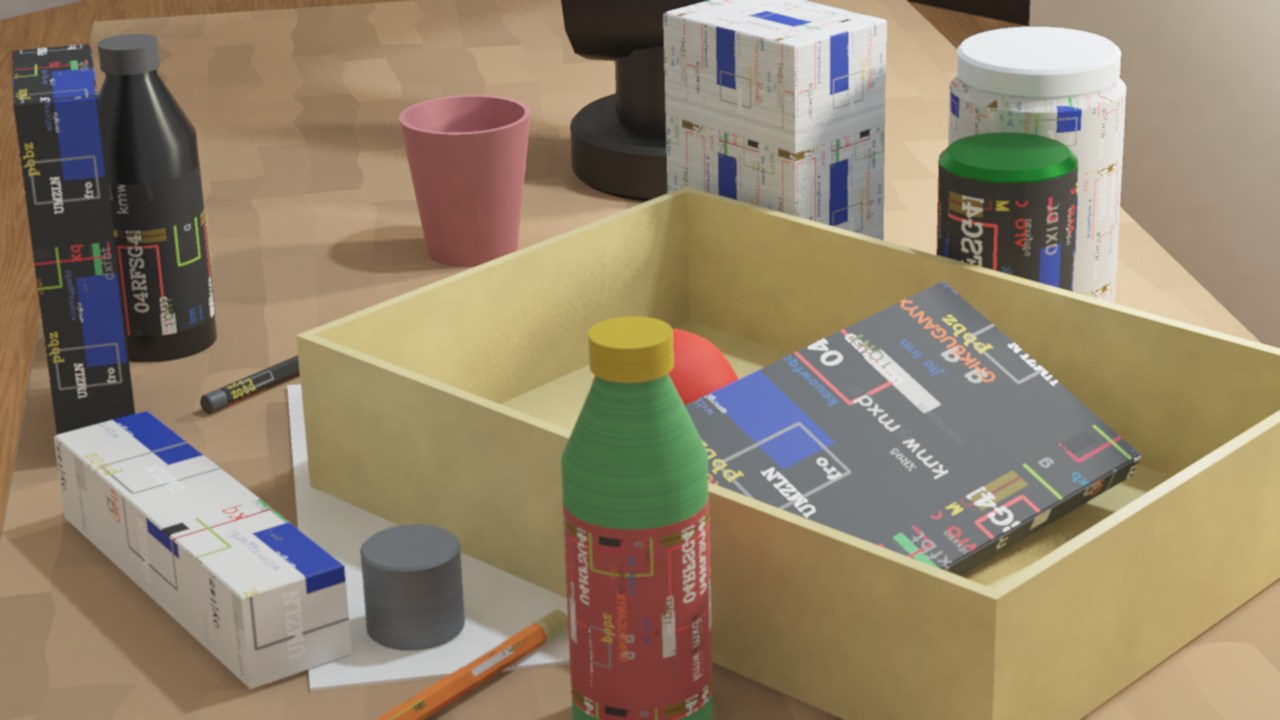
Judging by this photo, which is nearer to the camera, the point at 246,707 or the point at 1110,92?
the point at 246,707

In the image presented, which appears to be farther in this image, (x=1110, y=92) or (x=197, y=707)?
(x=1110, y=92)

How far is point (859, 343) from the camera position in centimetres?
107.4

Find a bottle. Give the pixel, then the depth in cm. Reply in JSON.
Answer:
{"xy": [155, 205], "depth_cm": 123.6}

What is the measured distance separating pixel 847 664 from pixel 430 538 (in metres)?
0.183

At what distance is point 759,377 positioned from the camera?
104.8cm

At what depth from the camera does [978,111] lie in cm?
120.2

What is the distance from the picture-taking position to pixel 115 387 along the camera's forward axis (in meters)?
1.145

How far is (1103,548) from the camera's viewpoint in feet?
2.948

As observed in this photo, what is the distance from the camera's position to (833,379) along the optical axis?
3.462ft

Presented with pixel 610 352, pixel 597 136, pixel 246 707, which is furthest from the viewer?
pixel 597 136

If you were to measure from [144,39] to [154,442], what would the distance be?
25.8 centimetres

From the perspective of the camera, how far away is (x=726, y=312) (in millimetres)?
1266

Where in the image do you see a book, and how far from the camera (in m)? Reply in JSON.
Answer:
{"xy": [913, 435], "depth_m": 1.039}

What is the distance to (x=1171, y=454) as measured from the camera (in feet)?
3.602

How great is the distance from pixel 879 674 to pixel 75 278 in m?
0.438

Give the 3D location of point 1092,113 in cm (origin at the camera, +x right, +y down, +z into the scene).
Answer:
(22.1, -12.0, 119.3)

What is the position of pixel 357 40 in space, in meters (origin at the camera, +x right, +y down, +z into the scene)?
(-0.211, -0.239, 1.832)

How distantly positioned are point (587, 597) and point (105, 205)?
0.354 metres
